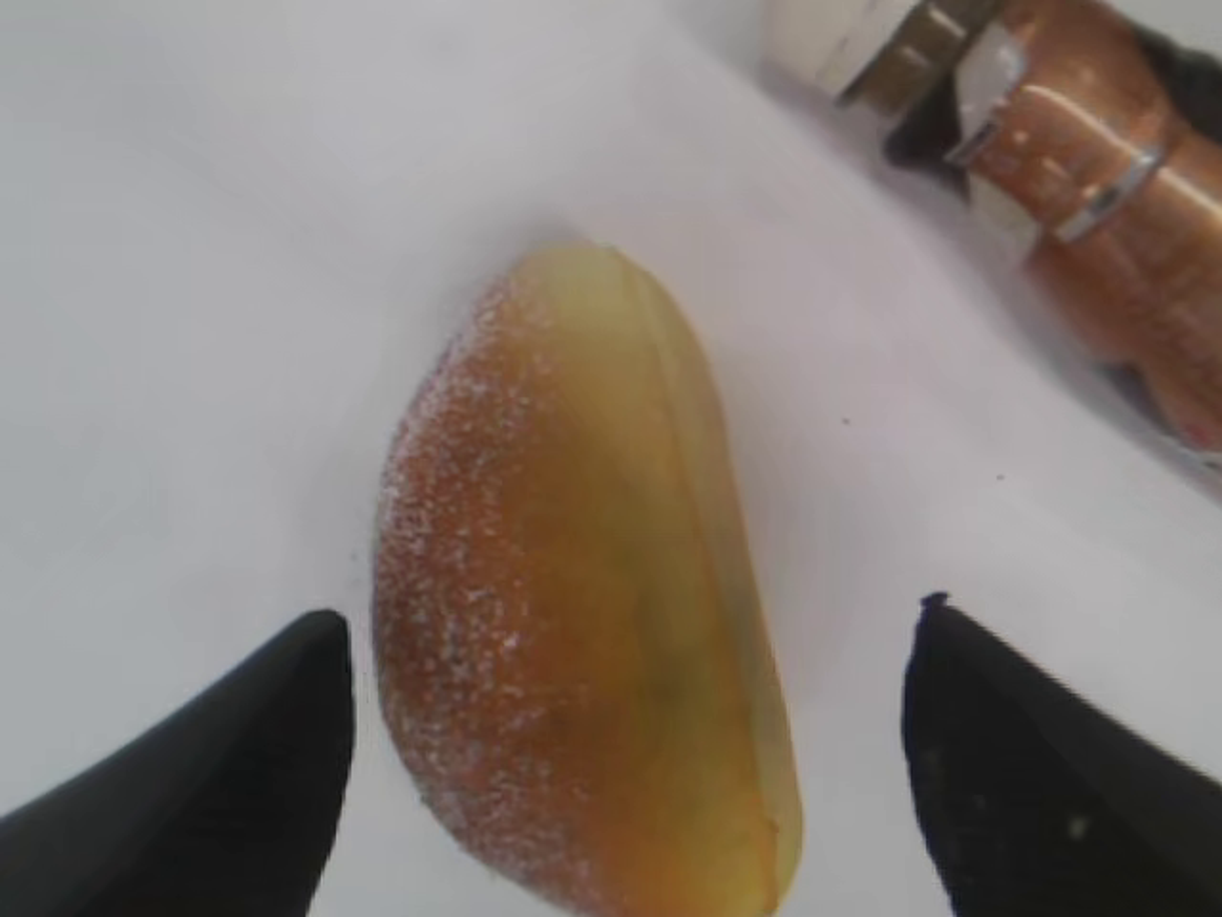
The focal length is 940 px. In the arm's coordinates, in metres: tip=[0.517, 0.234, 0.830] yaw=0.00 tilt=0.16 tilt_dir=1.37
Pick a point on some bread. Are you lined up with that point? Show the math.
Bread: pixel (583, 610)
Going straight down, the gripper lands at: (626, 649)
Offset right in the picture ≈ -0.006 m
Offset up in the picture ≈ 0.005 m
Picture right, in the arm's axes = (cos(yaw), sin(yaw)) = (cos(0.00), sin(0.00)) = (1.000, 0.000)
Picture up, in the arm's axes = (-sin(yaw), cos(yaw)) = (0.000, 1.000)
Move = offset right * picture right + offset up * picture up = -0.006 * (1.000, 0.000) + 0.005 * (0.000, 1.000) = (-0.006, 0.005) m
Target = tip + move = (0.517, 0.234) + (-0.006, 0.005) = (0.511, 0.239) m
Distance to move = sqrt((-0.006)^2 + 0.005^2) = 0.008 m
Lined up (within 0.02 m)? 0.008 < 0.02, so yes
